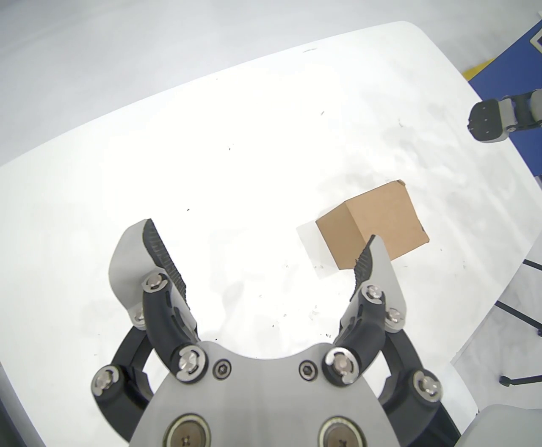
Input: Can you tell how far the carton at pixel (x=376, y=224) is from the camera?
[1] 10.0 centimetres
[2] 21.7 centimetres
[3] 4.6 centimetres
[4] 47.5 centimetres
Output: 2
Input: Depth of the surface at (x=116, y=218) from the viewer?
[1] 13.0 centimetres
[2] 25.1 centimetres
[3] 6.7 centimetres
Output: 2
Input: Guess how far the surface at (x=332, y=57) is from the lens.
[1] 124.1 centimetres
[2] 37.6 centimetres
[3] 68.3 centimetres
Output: 2
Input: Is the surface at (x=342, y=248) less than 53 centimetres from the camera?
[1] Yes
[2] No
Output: 1
